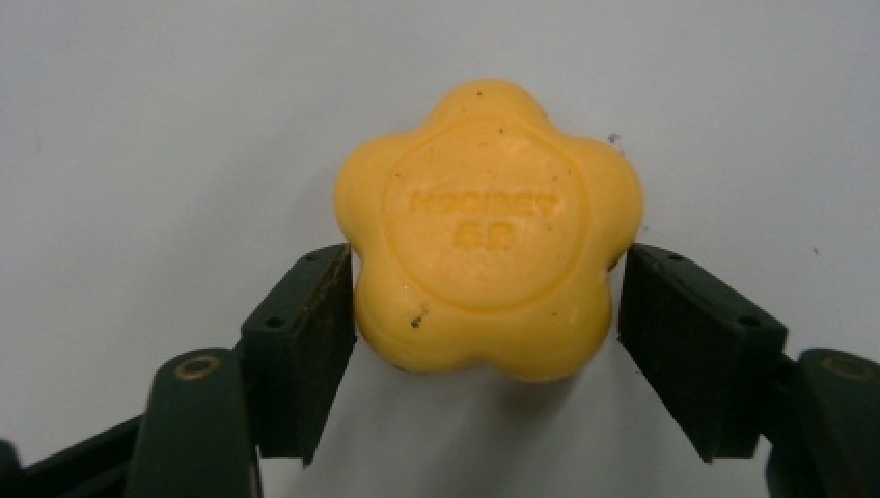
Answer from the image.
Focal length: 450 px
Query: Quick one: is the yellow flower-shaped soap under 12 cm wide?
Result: yep
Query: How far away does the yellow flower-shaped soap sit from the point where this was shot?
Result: about 8.6 cm
